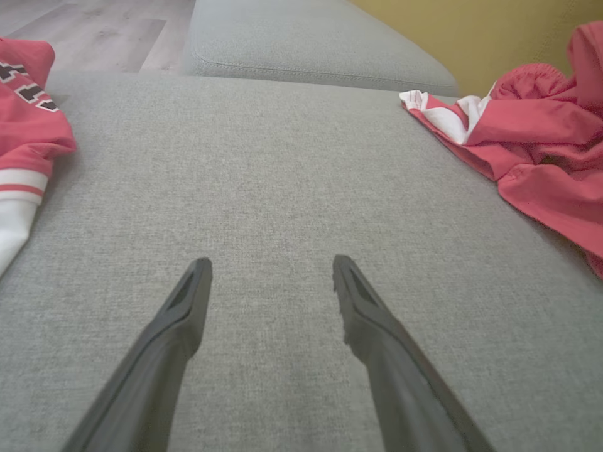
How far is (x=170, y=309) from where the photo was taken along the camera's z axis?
77 mm

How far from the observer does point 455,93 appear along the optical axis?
0.64 meters

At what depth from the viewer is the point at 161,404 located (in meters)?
0.06

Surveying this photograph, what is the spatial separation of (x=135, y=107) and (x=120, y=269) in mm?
182

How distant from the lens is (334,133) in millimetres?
272

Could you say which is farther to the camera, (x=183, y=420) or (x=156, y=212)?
(x=156, y=212)

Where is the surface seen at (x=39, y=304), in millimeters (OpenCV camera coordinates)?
(-118, 36, 124)

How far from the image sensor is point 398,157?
0.26 m

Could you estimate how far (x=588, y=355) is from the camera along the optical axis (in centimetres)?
16.5

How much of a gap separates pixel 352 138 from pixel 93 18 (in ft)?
7.54

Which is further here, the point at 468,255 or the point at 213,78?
the point at 213,78

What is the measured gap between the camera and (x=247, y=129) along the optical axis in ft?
0.84

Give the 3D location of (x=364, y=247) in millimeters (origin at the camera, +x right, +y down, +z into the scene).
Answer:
(36, 13, 182)

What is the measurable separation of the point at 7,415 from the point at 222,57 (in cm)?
55.2

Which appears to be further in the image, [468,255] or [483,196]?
[483,196]

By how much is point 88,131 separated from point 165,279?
0.514ft

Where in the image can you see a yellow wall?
(497, 31)

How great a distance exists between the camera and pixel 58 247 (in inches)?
5.69
